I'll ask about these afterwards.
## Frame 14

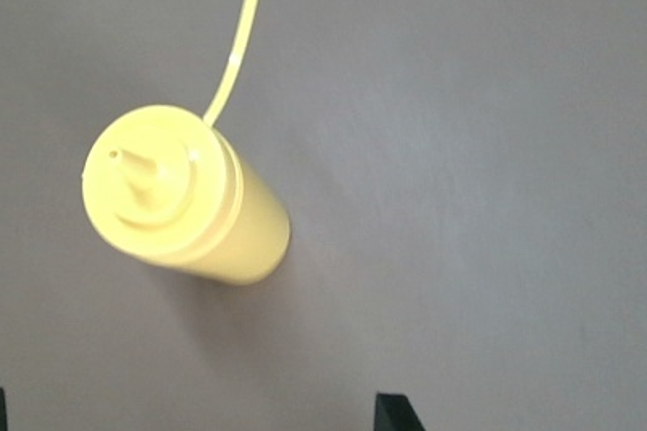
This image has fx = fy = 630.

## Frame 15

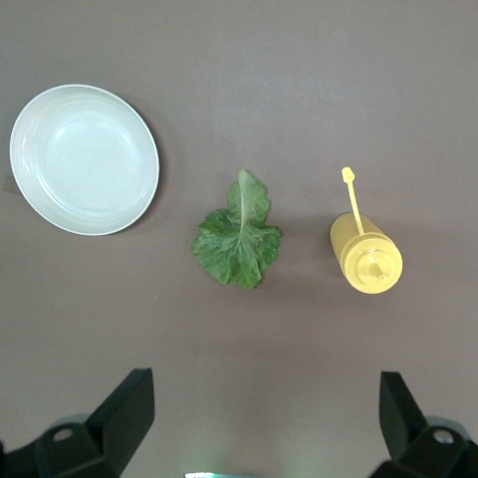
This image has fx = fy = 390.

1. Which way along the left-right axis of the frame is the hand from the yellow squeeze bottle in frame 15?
Left
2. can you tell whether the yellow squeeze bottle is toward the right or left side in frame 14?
Left
